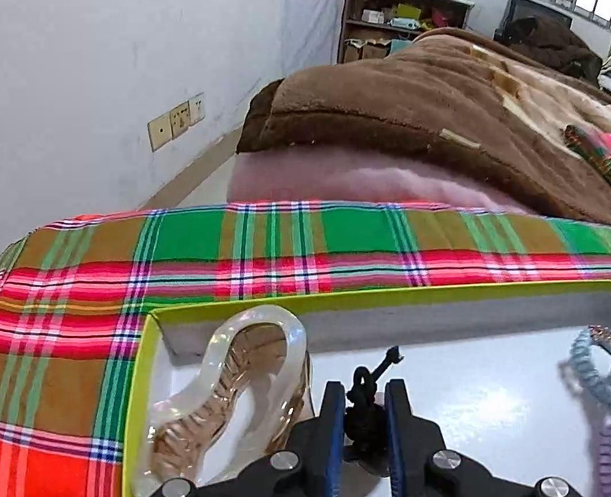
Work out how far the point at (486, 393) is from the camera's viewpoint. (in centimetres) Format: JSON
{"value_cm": 14.1}
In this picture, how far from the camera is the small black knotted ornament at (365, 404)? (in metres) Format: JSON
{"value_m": 0.109}
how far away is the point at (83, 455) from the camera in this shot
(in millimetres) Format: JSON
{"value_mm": 119}
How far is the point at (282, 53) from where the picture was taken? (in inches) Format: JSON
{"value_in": 55.2}
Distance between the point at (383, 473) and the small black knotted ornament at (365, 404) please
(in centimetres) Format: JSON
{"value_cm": 2.9}
